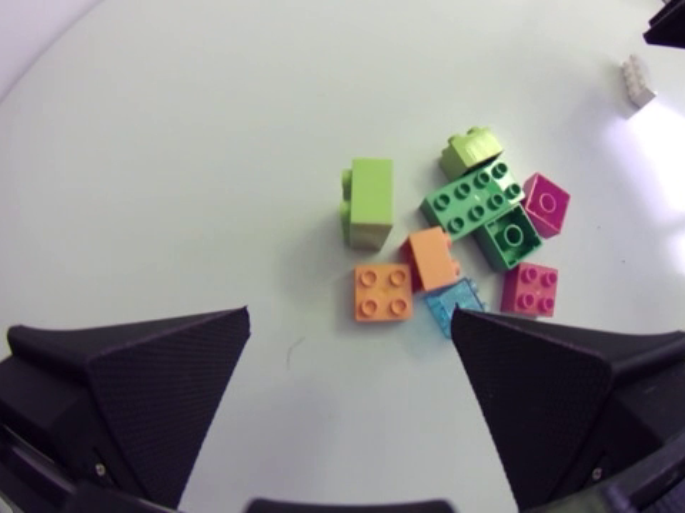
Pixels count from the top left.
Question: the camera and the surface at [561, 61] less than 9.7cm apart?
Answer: nope

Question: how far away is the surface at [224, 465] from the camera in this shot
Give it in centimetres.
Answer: 17.9cm

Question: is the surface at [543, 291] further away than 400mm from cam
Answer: nope

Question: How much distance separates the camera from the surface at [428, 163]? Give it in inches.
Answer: 8.2in

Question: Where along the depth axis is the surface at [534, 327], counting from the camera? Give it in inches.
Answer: 2.8in

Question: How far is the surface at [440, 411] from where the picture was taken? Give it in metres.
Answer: 0.182m

